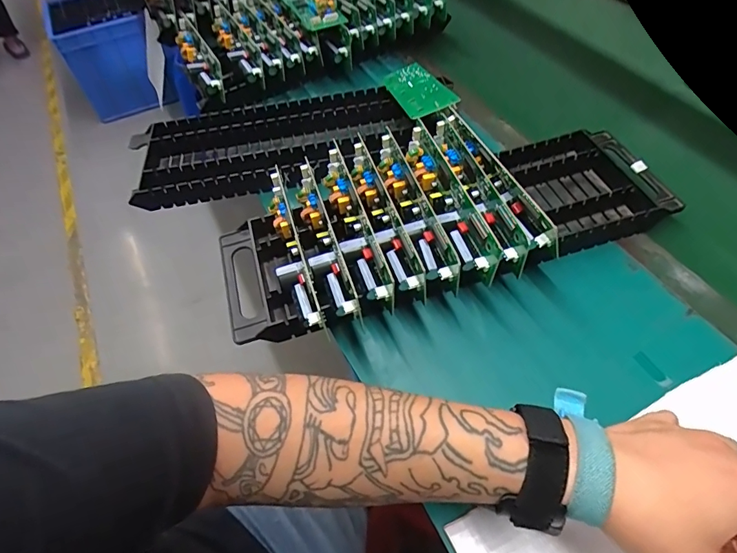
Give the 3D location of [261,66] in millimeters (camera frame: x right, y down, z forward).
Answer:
(-153, -301, 641)

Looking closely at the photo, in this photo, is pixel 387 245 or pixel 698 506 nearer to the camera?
pixel 698 506

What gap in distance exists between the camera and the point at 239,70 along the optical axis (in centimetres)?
66.0

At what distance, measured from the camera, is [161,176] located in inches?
22.03

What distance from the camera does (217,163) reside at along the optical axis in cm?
56.5

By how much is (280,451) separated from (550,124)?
1.772ft

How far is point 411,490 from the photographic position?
26.0 cm

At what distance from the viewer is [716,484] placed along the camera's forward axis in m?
0.237

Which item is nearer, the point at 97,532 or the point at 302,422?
the point at 97,532

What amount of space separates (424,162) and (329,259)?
157 millimetres

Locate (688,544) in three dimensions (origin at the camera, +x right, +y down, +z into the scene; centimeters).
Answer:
(16.2, 13.6, 22.6)

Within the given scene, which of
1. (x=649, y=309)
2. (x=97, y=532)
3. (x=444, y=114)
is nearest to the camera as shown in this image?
(x=97, y=532)

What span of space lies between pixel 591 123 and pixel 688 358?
13.57 inches

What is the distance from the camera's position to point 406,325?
0.424 m

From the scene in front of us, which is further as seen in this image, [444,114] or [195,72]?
[195,72]

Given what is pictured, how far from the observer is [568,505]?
0.787 ft

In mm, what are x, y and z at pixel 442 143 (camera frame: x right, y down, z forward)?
(81, -147, 493)

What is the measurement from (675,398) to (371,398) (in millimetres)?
265

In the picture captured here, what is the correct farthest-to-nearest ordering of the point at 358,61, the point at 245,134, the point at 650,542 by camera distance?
the point at 358,61 → the point at 245,134 → the point at 650,542

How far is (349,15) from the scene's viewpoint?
2.148 ft

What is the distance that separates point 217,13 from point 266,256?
51.1cm

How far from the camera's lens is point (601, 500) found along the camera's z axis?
0.771 ft

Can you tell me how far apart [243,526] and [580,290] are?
42.5cm
